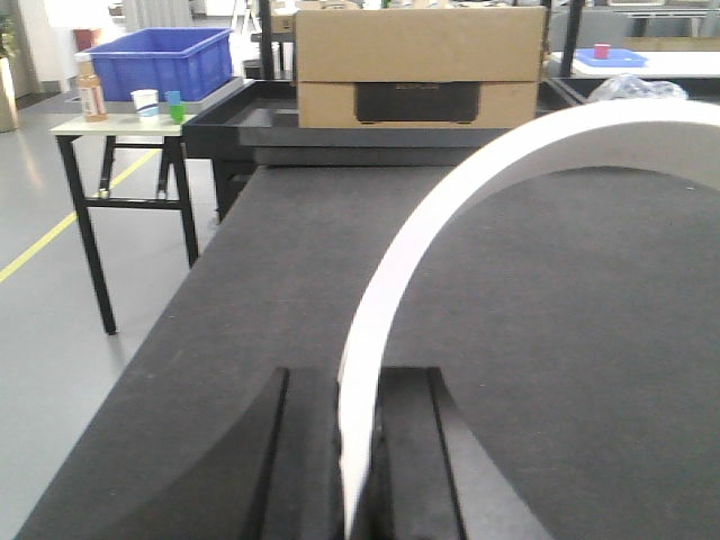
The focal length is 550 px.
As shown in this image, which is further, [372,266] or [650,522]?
[372,266]

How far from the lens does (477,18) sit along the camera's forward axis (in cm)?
100.9

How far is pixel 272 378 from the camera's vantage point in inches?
4.08

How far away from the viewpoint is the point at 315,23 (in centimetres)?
102.0

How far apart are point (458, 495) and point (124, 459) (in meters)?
0.47

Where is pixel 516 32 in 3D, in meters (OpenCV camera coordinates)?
(0.307, -0.375, 1.009)

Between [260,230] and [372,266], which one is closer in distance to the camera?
[372,266]

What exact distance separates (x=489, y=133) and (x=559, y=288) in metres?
0.40

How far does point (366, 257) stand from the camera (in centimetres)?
78.3

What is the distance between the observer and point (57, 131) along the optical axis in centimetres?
159.3

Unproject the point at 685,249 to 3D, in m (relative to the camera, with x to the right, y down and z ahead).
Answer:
(0.407, 0.009, 0.674)

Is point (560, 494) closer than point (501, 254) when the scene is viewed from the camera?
Yes

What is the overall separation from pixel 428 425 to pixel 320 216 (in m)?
0.84

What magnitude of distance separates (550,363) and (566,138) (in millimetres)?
493

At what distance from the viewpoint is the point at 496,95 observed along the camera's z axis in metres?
1.06

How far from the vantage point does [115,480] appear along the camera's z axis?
450 mm

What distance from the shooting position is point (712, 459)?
413mm
